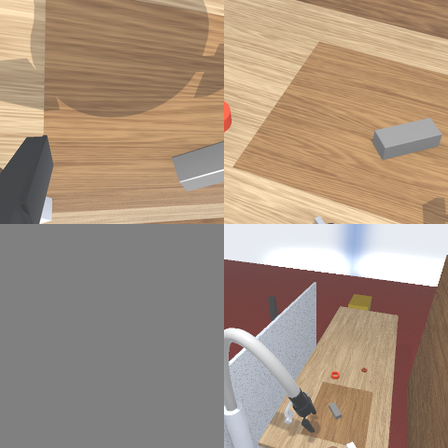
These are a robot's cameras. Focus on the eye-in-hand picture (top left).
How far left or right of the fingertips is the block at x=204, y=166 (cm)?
6.6 centimetres right
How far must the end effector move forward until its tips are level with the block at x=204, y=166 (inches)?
Approximately 2.2 inches
